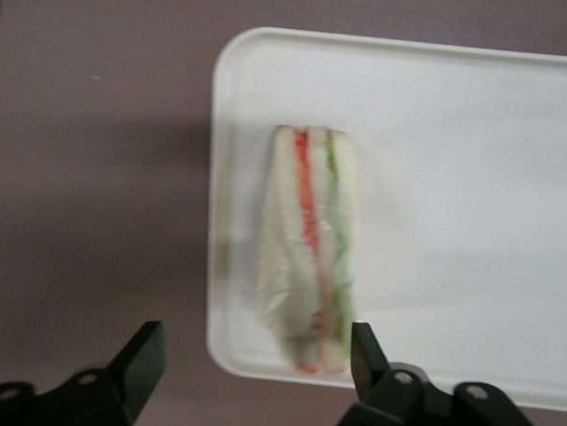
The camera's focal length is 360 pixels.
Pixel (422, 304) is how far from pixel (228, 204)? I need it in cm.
approx. 17.3 cm
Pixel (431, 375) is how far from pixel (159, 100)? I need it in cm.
approx. 31.1 cm
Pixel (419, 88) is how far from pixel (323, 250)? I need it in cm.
approx. 12.8 cm
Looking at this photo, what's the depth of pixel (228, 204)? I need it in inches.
approx. 10.6 in
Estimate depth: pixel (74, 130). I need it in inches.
approx. 10.2 in
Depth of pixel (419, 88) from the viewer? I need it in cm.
approx. 23.9 cm
